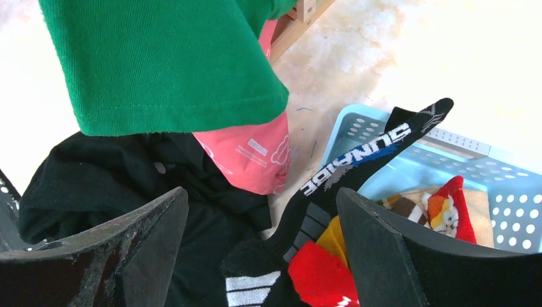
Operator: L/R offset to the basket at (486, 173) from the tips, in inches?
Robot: 9 inches right
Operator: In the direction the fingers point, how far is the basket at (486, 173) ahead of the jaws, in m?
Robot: 0.09 metres
